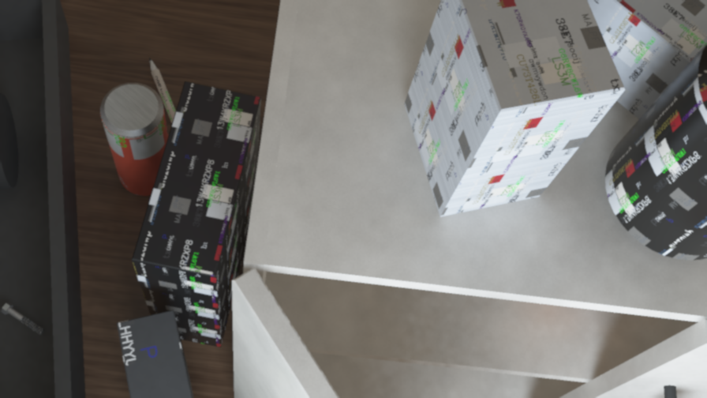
[request] Could you estimate how far the can at (x=135, y=134) is from the camera? No need to be exact.
[reply] 730 mm
[request] Does the camera see the box at (x=506, y=97) from a shorter distance than the bolt at (x=21, y=317)?
[reply] yes
[request] Which is the more distant of point (x=135, y=59) and point (x=78, y=369)?
[reply] point (x=135, y=59)
[request] For this image, determine the depth of point (x=248, y=215). No need to be exact.
[reply] 793 mm
[request] Say the depth of point (x=147, y=145). No need to be exact.
[reply] 752 mm
[request] Depth reading at point (x=40, y=293)? No need to be exact.
[reply] 796 mm
[request] distance from camera to point (x=106, y=125)? No need to be exact.
[reply] 731 mm
[request] Work out how far point (x=146, y=313) is from the camera's viewpoint. No need to be exact.
[reply] 804 mm
